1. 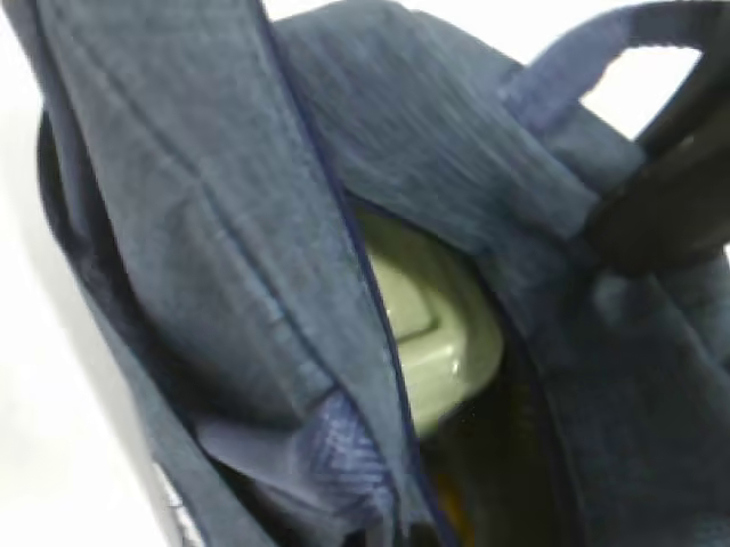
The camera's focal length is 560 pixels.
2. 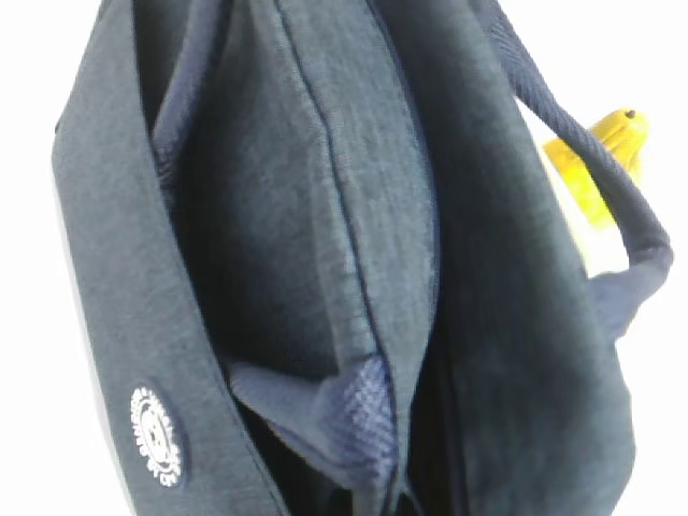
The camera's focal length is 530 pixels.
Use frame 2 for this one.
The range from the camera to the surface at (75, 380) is 26 centimeters.
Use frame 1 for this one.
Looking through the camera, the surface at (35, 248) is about 29 centimeters away.
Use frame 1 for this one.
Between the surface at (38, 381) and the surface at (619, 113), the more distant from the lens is the surface at (619, 113).
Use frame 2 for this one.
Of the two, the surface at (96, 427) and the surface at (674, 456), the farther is the surface at (674, 456).
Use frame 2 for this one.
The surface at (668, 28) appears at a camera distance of 54 centimeters.
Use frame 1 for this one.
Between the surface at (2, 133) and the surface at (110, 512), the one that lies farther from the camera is the surface at (2, 133).
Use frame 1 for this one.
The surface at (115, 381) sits 28 centimeters from the camera.
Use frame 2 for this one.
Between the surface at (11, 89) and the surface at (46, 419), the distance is 18 centimeters.
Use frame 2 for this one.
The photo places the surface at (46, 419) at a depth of 25 centimeters.
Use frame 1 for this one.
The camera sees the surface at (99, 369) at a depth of 28 centimeters.
